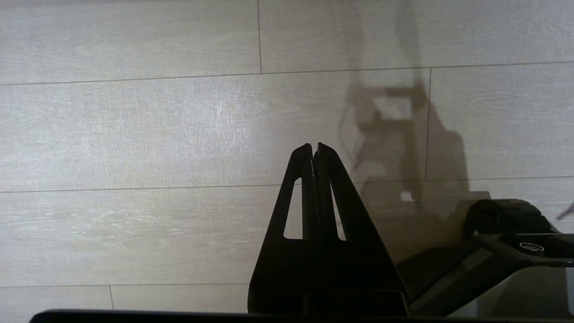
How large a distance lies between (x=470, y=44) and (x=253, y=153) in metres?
0.41

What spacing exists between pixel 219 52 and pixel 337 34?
201mm

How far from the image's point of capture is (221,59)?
1.649ft

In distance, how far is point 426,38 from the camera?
1.592 ft

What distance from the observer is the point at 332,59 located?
0.50 m

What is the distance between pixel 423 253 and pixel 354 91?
1.070 feet

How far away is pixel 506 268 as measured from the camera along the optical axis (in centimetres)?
29.9

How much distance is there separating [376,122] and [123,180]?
0.47 m

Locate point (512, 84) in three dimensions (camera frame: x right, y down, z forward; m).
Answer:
(0.378, -0.134, 0.493)

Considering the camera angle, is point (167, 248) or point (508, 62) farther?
point (167, 248)

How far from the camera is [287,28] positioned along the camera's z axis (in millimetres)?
490

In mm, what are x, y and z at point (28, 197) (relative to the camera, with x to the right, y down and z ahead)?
(-503, 64, 561)

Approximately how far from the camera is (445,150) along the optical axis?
1.695 ft

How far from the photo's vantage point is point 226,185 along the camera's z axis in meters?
0.54

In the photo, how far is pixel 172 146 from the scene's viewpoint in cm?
53.1

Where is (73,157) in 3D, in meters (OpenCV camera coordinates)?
(-0.402, -0.012, 0.543)

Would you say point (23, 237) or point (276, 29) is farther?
point (23, 237)

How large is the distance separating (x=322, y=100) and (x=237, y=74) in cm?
15.3

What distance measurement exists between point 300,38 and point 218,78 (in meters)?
0.15

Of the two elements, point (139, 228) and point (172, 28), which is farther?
point (139, 228)

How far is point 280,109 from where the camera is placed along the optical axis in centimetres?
51.4
